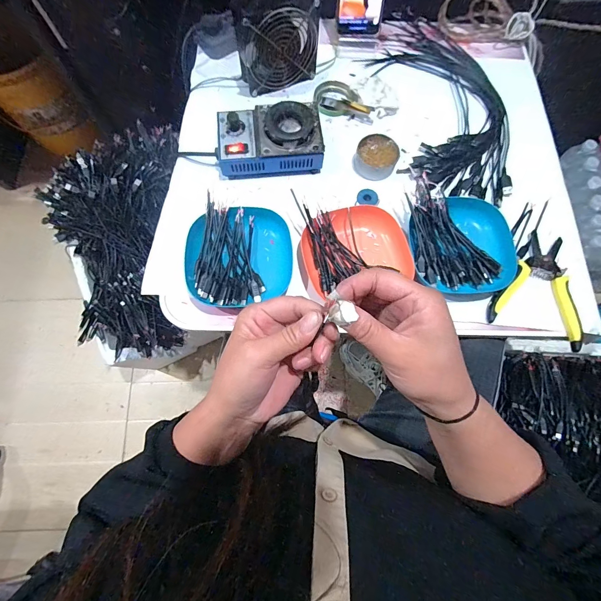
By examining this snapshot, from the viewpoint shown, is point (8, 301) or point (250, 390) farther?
point (8, 301)

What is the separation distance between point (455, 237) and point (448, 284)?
6.7cm

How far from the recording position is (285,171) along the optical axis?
0.477 metres

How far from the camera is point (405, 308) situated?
234mm

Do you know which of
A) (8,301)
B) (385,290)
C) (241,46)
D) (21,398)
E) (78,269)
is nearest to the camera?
(385,290)

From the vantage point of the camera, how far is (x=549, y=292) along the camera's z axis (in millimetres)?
434

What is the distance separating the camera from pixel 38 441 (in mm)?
871

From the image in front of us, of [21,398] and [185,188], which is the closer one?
[185,188]

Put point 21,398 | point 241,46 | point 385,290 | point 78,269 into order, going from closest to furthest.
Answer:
point 385,290 < point 241,46 < point 78,269 < point 21,398

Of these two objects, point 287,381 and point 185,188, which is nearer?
point 287,381

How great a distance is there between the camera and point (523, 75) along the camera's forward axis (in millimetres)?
557

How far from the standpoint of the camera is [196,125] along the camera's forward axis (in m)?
0.524

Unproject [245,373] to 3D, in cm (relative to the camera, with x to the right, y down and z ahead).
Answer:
(-4.0, 5.4, 23.6)

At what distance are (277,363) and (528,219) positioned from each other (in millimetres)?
450

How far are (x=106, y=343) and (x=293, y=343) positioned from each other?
627 millimetres

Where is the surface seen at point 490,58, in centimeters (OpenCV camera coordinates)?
(33.2, -42.3, 56.5)

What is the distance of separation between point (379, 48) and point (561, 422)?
0.729 metres

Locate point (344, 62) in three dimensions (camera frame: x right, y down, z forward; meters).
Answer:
(0.077, -0.410, 0.556)

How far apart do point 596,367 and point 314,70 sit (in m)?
0.758

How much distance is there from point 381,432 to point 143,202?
0.690m

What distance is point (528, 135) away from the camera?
1.708 ft

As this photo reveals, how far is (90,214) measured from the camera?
0.710 m

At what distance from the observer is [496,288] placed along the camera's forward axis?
42.8 centimetres
